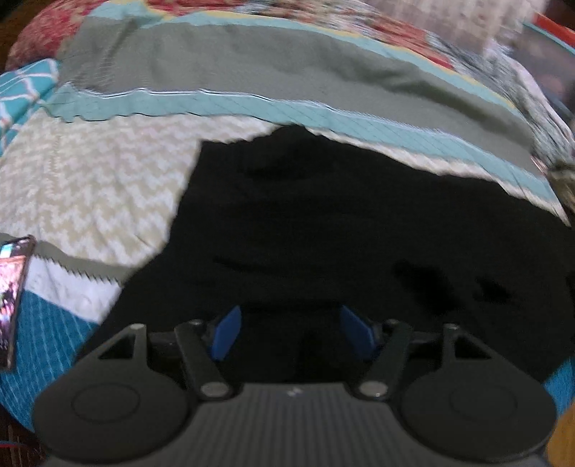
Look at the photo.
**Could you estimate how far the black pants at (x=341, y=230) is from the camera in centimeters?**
I'd estimate 25.2 cm.

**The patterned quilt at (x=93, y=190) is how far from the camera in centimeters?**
Approximately 23.8 cm.

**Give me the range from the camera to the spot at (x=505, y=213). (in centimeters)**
It's roughly 33.3 cm from the lens.

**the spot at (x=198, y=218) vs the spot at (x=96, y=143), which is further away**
The spot at (x=96, y=143) is farther.

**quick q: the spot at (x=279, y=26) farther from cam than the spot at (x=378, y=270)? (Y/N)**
Y.

